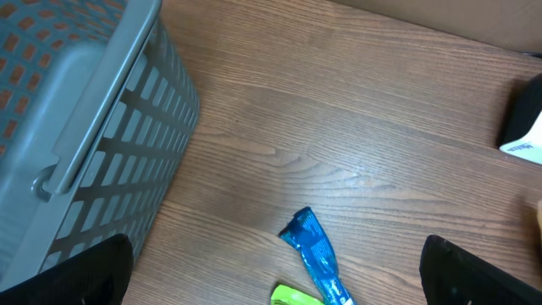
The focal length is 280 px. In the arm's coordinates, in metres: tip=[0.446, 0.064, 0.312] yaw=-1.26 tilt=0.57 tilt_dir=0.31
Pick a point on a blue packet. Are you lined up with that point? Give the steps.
Blue packet: at (303, 234)
Going straight down, the gripper lands at: (270, 201)
Error right in the image ≈ 0.047 m
Error up in the image ≈ -0.044 m
Image right, in the arm's axes = (cos(yaw), sin(yaw)) = (cos(-1.26), sin(-1.26)) = (0.306, -0.952)
Image up, in the arm's axes = (-sin(yaw), cos(yaw)) = (0.952, 0.306)
Move = error right * image right + error up * image up = 0.047 * (0.306, -0.952) + (-0.044) * (0.952, 0.306) = (-0.028, -0.058) m
Goal = tip + move = (0.446, 0.064) + (-0.028, -0.058) = (0.418, 0.006) m
Length of the move = sqrt((-0.028)^2 + (-0.058)^2) = 0.064 m
Lined up (within 0.02 m)? 0.064 >= 0.02, so no
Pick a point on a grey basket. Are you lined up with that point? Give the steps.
Grey basket: at (100, 101)
Going straight down, the gripper lands at: (270, 201)
Error right in the image ≈ -0.090 m
Error up in the image ≈ 0.066 m
Image right, in the arm's axes = (cos(yaw), sin(yaw)) = (cos(-1.26), sin(-1.26)) = (0.306, -0.952)
Image up, in the arm's axes = (-sin(yaw), cos(yaw)) = (0.952, 0.306)
Move = error right * image right + error up * image up = -0.090 * (0.306, -0.952) + 0.066 * (0.952, 0.306) = (0.035, 0.106) m
Goal = tip + move = (0.446, 0.064) + (0.035, 0.106) = (0.481, 0.170) m
Length of the move = sqrt(0.035^2 + 0.106^2) = 0.112 m
Lined up (within 0.02 m)? 0.112 >= 0.02, so no
